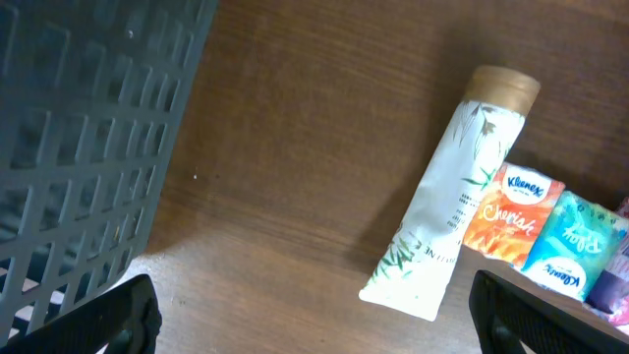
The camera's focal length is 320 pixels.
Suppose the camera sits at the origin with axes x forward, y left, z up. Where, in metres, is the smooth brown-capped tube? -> [0.230, -0.135, 0.066]
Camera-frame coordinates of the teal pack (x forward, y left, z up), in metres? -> [0.243, -0.207, -0.042]
